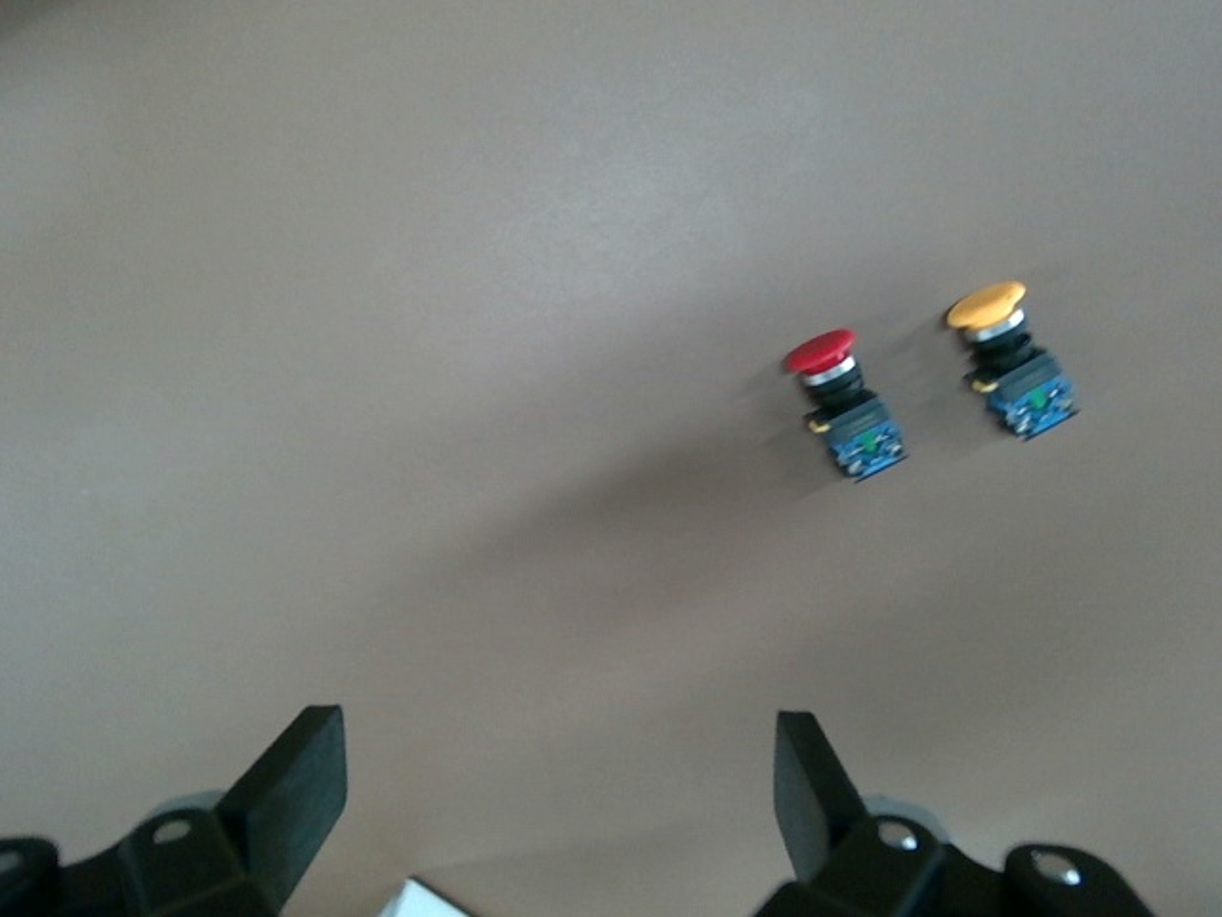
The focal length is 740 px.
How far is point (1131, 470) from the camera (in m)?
0.427
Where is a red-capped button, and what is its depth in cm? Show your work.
Pixel: (825, 352)
Edge pixels: (787, 371), (854, 337)
Apparent span = √((854 − 787)² + (371 − 337)²) = 75 px
Physical span ≈ 3.8 cm
Depth = focal length × physical span / apparent span = 740 × 3.8 / 75 = 37.5 cm
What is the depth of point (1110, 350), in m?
0.411
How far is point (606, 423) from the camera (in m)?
0.433
